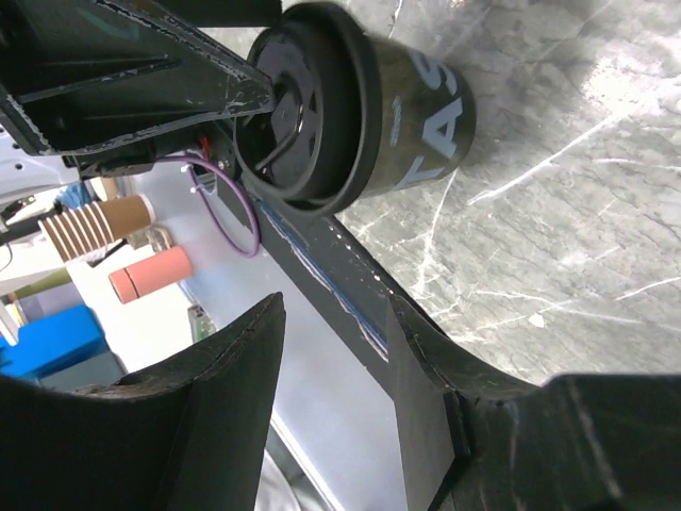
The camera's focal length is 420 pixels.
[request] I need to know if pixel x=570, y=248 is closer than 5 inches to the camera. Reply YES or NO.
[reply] NO
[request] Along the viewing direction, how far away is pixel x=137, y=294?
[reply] 29.3 inches
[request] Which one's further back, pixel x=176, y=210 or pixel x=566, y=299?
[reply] Pixel x=176, y=210
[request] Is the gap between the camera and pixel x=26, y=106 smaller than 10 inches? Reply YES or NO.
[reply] YES
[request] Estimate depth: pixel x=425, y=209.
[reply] 11.2 inches
